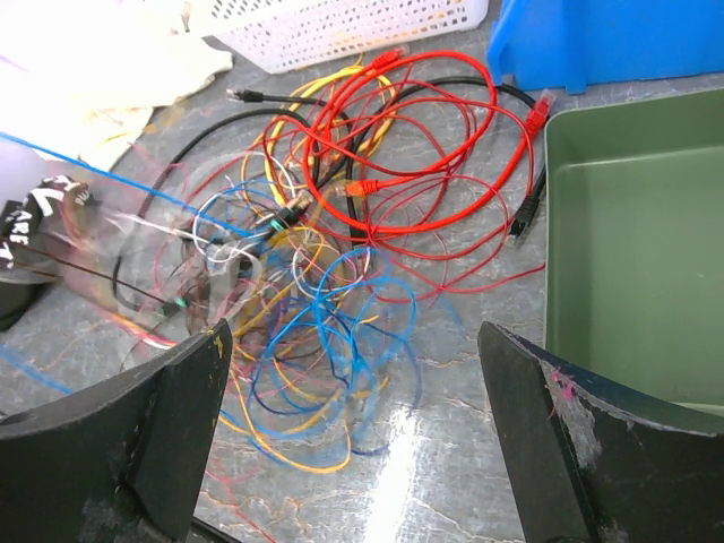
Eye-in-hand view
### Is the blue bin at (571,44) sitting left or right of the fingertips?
right

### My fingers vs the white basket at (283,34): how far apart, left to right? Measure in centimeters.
left 7.7 cm

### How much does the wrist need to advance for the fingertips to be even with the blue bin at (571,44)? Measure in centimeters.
approximately 26.2 cm

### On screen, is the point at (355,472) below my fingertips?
yes

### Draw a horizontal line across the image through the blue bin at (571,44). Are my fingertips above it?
no

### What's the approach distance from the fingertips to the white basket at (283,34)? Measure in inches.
approximately 16.6 in

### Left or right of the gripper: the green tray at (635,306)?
right

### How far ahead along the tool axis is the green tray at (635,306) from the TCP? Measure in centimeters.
approximately 8.8 cm

